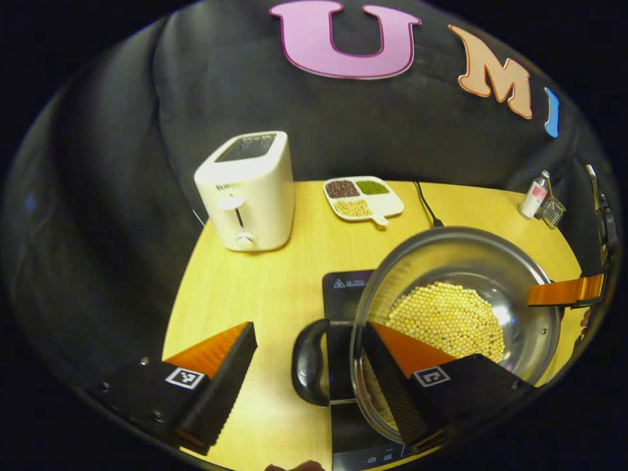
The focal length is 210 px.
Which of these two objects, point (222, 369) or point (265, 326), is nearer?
point (222, 369)

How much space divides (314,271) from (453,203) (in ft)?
1.380

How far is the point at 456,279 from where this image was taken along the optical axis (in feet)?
0.693

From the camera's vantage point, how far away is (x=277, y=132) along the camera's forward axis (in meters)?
0.384

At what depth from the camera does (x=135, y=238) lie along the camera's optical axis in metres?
0.400

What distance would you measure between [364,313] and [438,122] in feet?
1.645

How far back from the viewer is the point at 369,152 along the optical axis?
45.0cm

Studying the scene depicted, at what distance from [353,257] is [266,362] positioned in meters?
0.237

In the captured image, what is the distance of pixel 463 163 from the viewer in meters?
0.440

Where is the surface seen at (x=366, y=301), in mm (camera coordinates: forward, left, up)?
(152, -41, -58)

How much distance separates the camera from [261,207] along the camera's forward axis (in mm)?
302

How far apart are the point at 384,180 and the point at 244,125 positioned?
0.385 m

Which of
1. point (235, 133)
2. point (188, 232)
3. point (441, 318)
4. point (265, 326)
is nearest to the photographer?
point (441, 318)

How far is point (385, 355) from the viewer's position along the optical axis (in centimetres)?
9.8

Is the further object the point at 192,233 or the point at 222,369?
the point at 192,233

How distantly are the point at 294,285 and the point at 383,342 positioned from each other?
22.4 centimetres

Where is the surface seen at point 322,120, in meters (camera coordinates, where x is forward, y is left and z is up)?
(0.393, -0.020, 0.287)

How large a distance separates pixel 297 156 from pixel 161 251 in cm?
49.1

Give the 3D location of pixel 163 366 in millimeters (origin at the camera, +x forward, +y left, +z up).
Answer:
(59, 70, -70)

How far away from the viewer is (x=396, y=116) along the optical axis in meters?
0.369

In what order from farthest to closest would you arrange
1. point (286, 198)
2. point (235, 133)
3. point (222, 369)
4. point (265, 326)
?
1. point (235, 133)
2. point (286, 198)
3. point (265, 326)
4. point (222, 369)

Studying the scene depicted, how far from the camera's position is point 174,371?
0.058 meters

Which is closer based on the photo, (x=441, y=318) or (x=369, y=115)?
(x=441, y=318)
